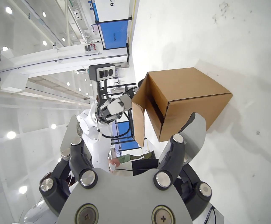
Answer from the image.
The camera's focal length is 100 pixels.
So is the carton at pixel x=186, y=95 further from the camera than 0.06 metres, would you say? Format: JSON Answer: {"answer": true}
Distance of the surface at x=20, y=127 from the lens? Report lengths in metres. A rough figure will do. Format: JSON Answer: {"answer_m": 2.9}
Pick the nearer of the surface at x=46, y=40 and the surface at x=224, y=8. Format: JSON Answer: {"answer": "surface at x=224, y=8"}
Ranking the surface at x=102, y=197 and the surface at x=116, y=10 by distance from the camera, which comes out farther? Format: JSON Answer: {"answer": "surface at x=116, y=10"}
Give me the range from the camera to the surface at x=230, y=81. Report lengths in metres. A rough figure will do. Format: JSON Answer: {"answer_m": 0.1}
At what distance from the camera does the surface at x=29, y=152 appear? Report lengths in metres. A rough figure will do. Format: JSON Answer: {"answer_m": 3.1}
